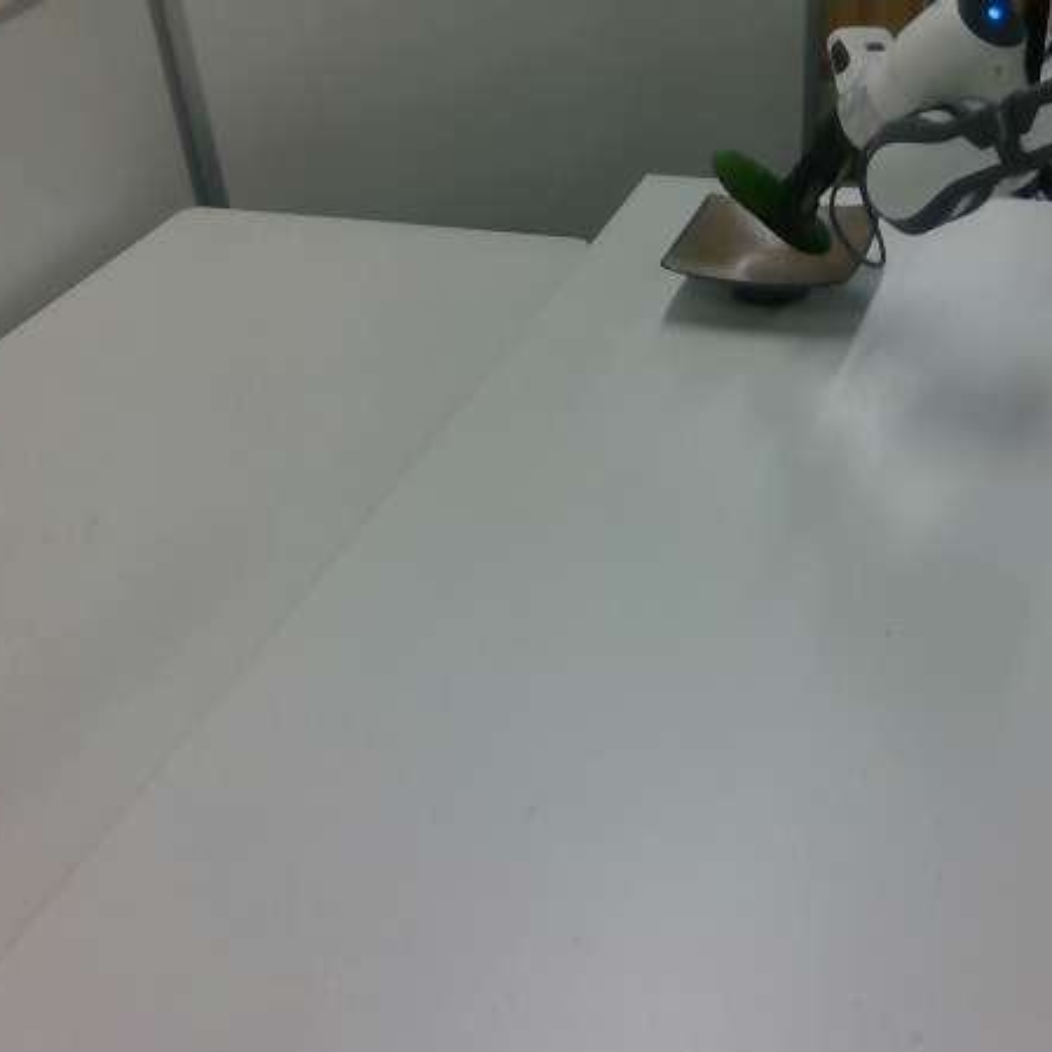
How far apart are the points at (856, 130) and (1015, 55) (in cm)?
17.0
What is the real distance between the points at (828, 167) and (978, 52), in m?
0.221
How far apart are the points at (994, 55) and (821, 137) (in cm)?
21.9
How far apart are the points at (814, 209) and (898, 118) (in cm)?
14.4
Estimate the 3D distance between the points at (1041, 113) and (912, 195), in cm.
13.6
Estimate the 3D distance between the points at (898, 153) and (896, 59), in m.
0.122
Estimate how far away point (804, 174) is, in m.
1.481
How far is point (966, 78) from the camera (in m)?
1.269
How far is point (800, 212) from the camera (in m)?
1.470
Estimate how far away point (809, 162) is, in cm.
146.9
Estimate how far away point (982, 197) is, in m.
1.278
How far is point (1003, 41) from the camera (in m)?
1.244
